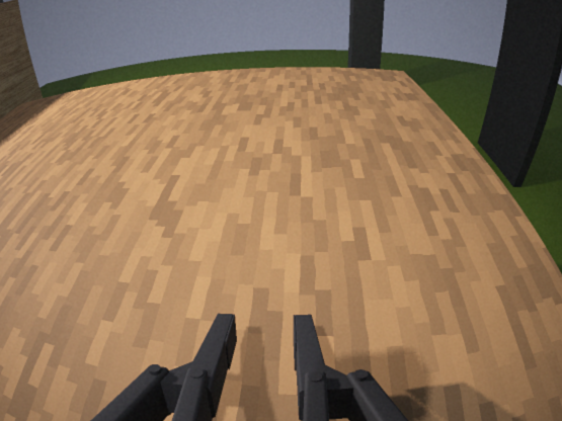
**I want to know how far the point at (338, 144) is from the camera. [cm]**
34.1 centimetres or so.

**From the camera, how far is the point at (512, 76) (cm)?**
133.7 centimetres.

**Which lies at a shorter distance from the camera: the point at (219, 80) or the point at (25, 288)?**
It looks like the point at (25, 288) is nearer.

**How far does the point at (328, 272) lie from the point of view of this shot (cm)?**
I'd estimate 20.9 centimetres.

